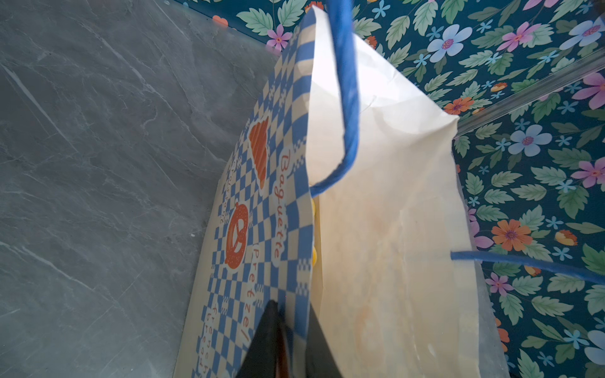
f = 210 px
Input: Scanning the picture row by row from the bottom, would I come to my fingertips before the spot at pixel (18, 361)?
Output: No.
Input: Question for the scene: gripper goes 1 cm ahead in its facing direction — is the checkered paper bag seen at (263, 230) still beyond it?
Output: yes
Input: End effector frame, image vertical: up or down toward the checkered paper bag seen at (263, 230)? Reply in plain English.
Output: Looks like up.
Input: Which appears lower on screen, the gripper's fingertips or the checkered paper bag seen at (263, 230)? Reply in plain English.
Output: The gripper's fingertips are lower in the image.
